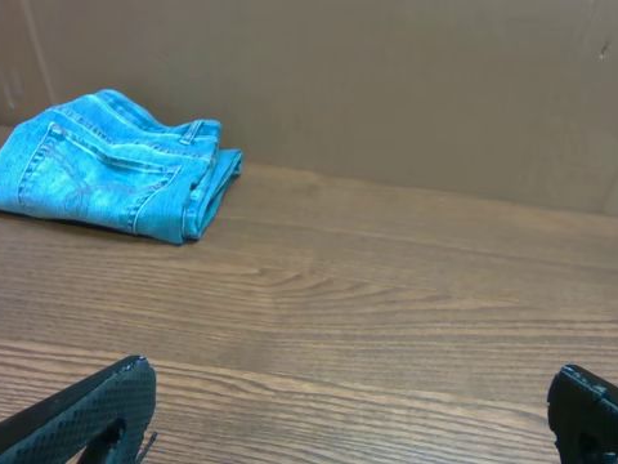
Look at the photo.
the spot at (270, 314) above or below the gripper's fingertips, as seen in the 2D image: above
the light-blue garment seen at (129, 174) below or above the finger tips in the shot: above
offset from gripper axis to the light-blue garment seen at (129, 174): 24 centimetres to the left; 7 centimetres down
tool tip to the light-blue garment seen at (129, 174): 43 centimetres
